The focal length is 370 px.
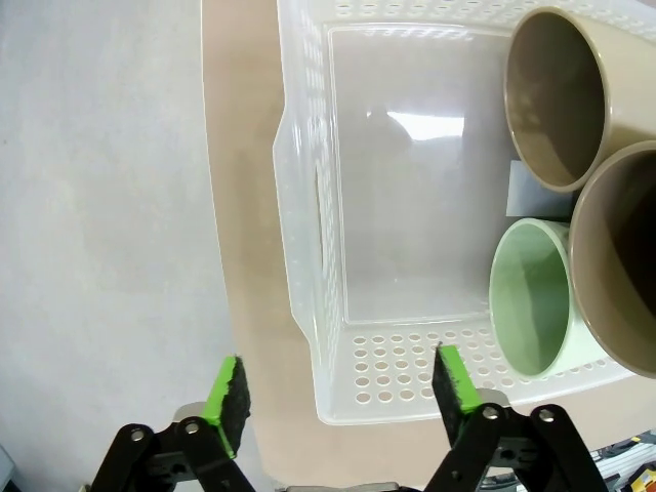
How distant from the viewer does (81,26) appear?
0.867 m

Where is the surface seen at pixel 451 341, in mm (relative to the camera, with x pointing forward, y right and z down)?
(225, 80, 58)

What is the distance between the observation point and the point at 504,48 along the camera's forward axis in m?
0.172

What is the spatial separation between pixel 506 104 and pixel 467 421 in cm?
16.1

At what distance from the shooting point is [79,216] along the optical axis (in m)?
1.133

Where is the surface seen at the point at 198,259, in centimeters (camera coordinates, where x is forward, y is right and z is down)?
(117.7, -42.6, 2.8)

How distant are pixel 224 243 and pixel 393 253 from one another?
0.340 feet

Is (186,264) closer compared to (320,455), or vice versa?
(320,455)

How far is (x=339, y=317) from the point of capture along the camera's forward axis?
0.766ft

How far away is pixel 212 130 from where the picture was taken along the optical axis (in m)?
0.198

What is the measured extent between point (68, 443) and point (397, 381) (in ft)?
8.351

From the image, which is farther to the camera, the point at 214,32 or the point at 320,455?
the point at 320,455

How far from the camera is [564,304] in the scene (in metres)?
0.190

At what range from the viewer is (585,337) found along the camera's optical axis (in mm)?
140

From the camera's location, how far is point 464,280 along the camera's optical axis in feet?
0.755

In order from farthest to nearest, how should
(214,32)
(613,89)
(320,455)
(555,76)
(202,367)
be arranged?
(202,367), (320,455), (214,32), (555,76), (613,89)

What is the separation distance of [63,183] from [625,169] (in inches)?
57.50

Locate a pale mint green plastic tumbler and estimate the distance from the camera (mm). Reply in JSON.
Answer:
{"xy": [533, 297], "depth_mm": 202}

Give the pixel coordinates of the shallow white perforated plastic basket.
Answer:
[328,257]
